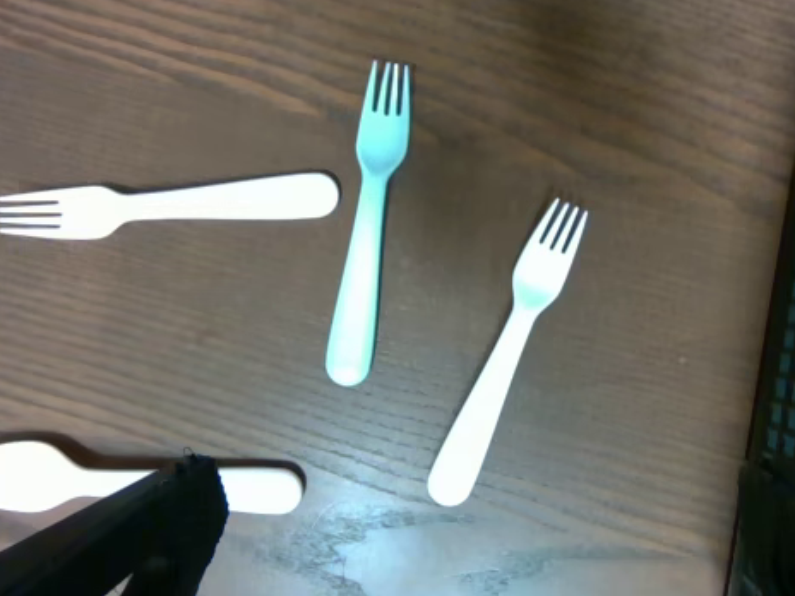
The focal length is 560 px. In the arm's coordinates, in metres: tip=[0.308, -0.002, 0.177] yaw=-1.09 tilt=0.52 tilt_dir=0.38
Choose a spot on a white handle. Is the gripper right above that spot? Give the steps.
White handle: pixel (461, 454)
Spot straight below the gripper: (451, 379)
Error right in the image ≈ 0.006 m
Error up in the image ≈ -0.037 m
Image right, in the arm's axes = (cos(yaw), sin(yaw)) = (cos(-1.09), sin(-1.09)) = (0.462, -0.887)
Image up, in the arm's axes = (-sin(yaw), cos(yaw)) = (0.887, 0.462)
Move = error right * image right + error up * image up = 0.006 * (0.462, -0.887) + (-0.037) * (0.887, 0.462) = (-0.030, -0.022) m
Goal = tip + move = (0.308, -0.002) + (-0.030, -0.022) = (0.278, -0.024) m
Distance to move = sqrt((-0.030)^2 + (-0.022)^2) = 0.037 m
Lined up (within 0.02 m)? 0.037 >= 0.02, so no
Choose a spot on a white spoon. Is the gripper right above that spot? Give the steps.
White spoon: pixel (16, 476)
Spot straight below the gripper: (451, 379)
Error right in the image ≈ -0.209 m
Error up in the image ≈ -0.049 m
Image right, in the arm's axes = (cos(yaw), sin(yaw)) = (cos(-1.09), sin(-1.09)) = (0.462, -0.887)
Image up, in the arm's axes = (-sin(yaw), cos(yaw)) = (0.887, 0.462)
Move = error right * image right + error up * image up = -0.209 * (0.462, -0.887) + (-0.049) * (0.887, 0.462) = (-0.140, 0.163) m
Goal = tip + move = (0.308, -0.002) + (-0.140, 0.163) = (0.168, 0.161) m
Distance to move = sqrt((-0.140)^2 + 0.163^2) = 0.215 m
Lined up (within 0.02 m)? 0.215 >= 0.02, so no
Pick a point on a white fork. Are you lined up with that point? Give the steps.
White fork: pixel (77, 213)
Spot straight below the gripper: (451, 379)
Error right in the image ≈ -0.187 m
Error up in the image ≈ 0.080 m
Image right, in the arm's axes = (cos(yaw), sin(yaw)) = (cos(-1.09), sin(-1.09)) = (0.462, -0.887)
Image up, in the arm's axes = (-sin(yaw), cos(yaw)) = (0.887, 0.462)
Move = error right * image right + error up * image up = -0.187 * (0.462, -0.887) + 0.080 * (0.887, 0.462) = (-0.015, 0.203) m
Goal = tip + move = (0.308, -0.002) + (-0.015, 0.203) = (0.293, 0.201) m
Distance to move = sqrt((-0.015)^2 + 0.203^2) = 0.204 m
Lined up (within 0.02 m)? 0.204 >= 0.02, so no
